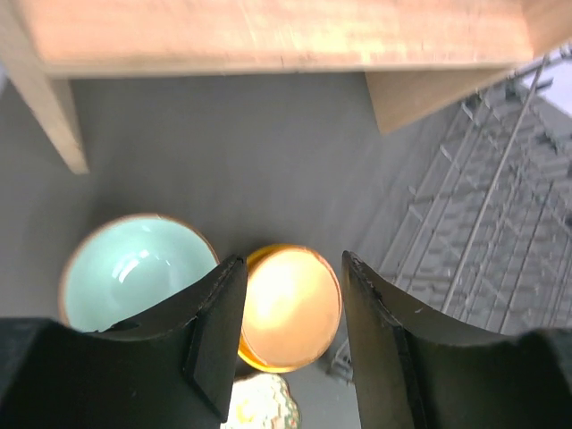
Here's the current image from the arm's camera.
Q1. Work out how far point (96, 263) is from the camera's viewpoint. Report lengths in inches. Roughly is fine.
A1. Approximately 12in.

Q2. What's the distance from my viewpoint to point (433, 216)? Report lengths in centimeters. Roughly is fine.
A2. Maybe 52cm.

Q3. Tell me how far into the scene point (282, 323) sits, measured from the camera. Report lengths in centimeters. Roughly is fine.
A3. I'd estimate 33cm.

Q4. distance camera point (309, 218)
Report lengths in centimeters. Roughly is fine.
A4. I'd estimate 44cm.

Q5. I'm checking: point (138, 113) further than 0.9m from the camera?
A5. no

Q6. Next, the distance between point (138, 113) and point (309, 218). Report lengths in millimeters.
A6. roughly 226mm

